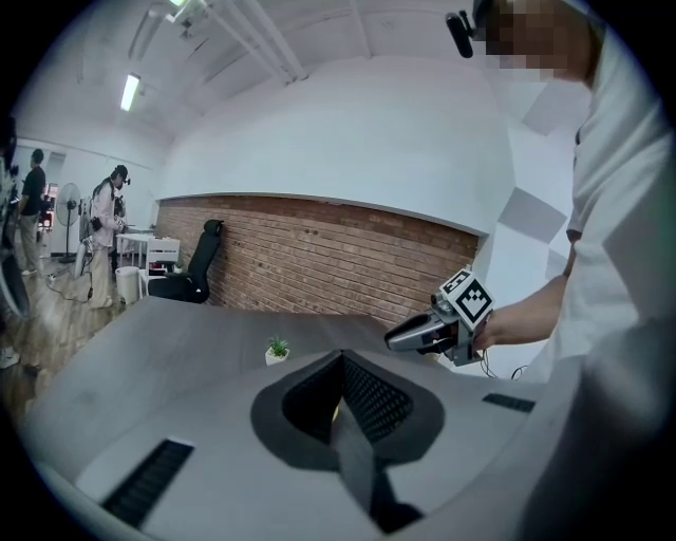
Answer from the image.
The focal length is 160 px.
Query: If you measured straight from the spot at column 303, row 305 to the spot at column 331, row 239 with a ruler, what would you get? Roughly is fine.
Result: 21 inches
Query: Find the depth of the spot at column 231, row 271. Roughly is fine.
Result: 56 inches
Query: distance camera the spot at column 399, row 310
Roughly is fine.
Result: 38 inches
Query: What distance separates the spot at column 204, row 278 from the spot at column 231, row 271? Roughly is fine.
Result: 11 inches
